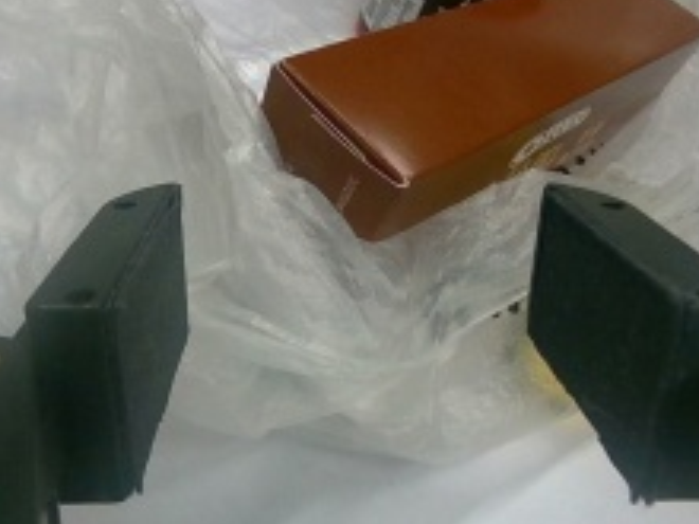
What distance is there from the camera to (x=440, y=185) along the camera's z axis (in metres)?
0.17

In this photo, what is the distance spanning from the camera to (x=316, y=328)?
14.3 cm

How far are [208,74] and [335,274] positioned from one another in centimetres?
5.3

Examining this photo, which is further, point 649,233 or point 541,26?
point 541,26

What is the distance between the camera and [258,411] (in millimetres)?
136

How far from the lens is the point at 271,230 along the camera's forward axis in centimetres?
14.8

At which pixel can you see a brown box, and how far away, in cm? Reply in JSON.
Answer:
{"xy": [484, 90], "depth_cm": 19.4}

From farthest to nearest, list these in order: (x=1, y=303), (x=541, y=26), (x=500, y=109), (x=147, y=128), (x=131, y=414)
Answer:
(x=541, y=26) → (x=500, y=109) → (x=1, y=303) → (x=147, y=128) → (x=131, y=414)

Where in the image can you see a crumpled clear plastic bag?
[55,84]

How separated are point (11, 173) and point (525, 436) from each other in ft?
0.52

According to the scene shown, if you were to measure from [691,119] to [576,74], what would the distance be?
0.09 m

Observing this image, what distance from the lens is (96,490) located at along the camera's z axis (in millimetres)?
79

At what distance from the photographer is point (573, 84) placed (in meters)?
0.21

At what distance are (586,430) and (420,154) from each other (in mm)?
95

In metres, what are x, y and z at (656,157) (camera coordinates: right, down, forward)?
(0.117, -0.040, 0.269)

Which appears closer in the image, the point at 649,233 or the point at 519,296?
the point at 649,233

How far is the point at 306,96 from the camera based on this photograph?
6.78 inches

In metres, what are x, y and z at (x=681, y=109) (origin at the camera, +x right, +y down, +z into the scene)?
(0.132, -0.061, 0.280)

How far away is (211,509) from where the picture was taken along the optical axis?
153mm
